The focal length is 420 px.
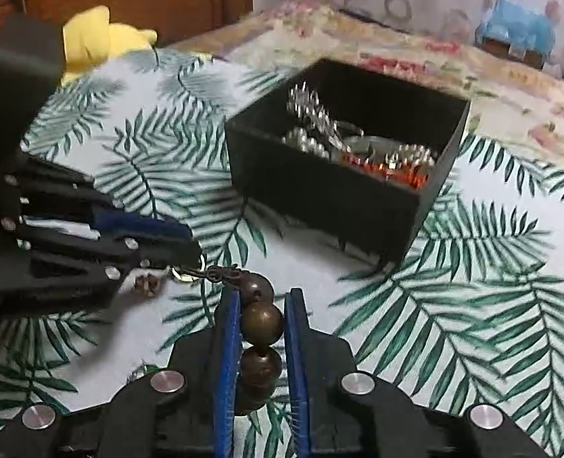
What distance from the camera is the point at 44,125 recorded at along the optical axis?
1.197 feet

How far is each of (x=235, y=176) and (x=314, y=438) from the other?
223 millimetres

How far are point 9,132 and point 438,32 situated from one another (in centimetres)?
216.2

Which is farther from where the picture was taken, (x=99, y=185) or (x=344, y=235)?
(x=99, y=185)

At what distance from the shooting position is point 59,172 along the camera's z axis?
21.2 centimetres

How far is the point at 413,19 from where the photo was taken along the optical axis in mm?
1866

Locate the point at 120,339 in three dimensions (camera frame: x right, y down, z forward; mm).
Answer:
(-86, 61, 208)

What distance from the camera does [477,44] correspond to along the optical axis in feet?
5.208

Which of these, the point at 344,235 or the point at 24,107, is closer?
the point at 24,107

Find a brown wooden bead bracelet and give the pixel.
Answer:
(261, 320)

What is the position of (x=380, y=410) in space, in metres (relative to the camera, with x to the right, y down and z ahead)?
(0.019, 0.035, 0.074)

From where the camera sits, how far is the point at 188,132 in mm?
347

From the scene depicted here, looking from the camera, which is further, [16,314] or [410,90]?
[410,90]

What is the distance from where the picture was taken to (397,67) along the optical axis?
1130 mm

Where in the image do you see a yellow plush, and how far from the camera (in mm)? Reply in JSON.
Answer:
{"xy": [102, 38], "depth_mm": 668}

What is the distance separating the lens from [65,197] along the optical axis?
0.203 metres

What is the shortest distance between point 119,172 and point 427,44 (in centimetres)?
126.8

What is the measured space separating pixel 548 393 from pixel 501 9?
2004 mm

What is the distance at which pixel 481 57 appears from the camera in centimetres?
117.9
